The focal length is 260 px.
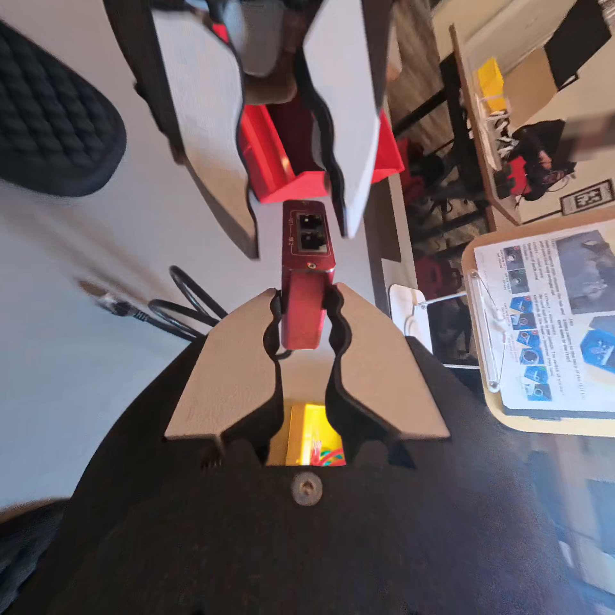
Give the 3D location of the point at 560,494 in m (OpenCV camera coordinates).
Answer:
(1.338, 0.989, 1.367)

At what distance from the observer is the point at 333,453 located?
37.2cm

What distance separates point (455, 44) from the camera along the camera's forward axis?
1.613m

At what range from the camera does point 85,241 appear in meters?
0.240

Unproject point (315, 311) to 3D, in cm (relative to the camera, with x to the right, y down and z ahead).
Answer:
(0.4, 0.2, 12.5)

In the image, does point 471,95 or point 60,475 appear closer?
point 60,475

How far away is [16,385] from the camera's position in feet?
0.647

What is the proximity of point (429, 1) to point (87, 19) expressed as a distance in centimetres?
656.4

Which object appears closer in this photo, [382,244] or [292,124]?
[292,124]

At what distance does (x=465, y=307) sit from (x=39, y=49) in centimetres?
243.8

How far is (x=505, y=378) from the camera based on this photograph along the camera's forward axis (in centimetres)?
43.3

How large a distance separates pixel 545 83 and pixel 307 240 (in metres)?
2.214

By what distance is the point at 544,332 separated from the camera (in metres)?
0.419

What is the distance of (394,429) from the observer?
0.209ft

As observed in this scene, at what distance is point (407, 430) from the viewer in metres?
0.064

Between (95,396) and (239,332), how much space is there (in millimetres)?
218

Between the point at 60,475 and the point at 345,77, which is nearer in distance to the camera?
the point at 345,77
